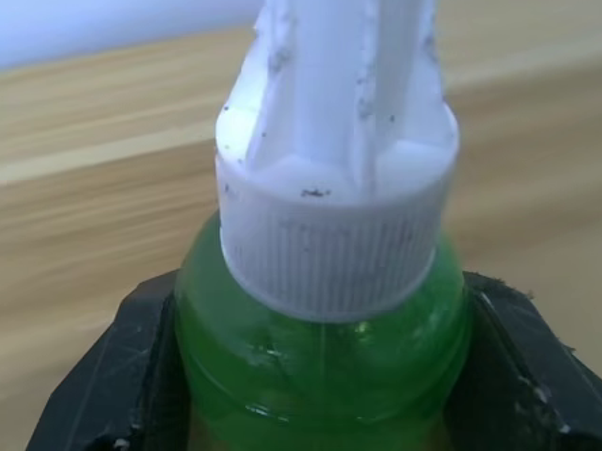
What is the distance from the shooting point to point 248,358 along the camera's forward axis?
0.065 m

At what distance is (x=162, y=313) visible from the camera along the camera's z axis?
0.070 m

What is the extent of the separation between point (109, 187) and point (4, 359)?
50mm

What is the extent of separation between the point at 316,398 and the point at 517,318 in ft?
0.093

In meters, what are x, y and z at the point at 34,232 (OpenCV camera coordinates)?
(-0.061, 0.001, 0.118)

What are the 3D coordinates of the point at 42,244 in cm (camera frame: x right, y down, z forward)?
(-5.8, 0.4, 11.6)

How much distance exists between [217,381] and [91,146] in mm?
96

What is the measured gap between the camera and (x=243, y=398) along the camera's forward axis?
6.6cm

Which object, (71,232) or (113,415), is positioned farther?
(71,232)

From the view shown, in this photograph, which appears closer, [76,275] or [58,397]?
[58,397]

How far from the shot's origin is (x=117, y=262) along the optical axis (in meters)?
0.113

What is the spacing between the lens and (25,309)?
10.2cm

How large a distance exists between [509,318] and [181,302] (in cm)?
4.3

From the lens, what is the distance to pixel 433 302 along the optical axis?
0.069 m

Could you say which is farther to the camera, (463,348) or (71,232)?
(71,232)

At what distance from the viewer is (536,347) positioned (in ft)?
0.219

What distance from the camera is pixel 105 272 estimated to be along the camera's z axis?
0.364 feet

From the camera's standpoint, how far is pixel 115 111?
0.154m

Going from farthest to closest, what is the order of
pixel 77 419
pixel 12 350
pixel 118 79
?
pixel 118 79
pixel 12 350
pixel 77 419

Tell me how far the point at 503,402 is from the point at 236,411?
1.32 inches

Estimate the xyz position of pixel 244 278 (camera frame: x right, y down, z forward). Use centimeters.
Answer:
(-0.7, 0.6, 6.2)

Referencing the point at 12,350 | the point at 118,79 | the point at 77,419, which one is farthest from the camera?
the point at 118,79
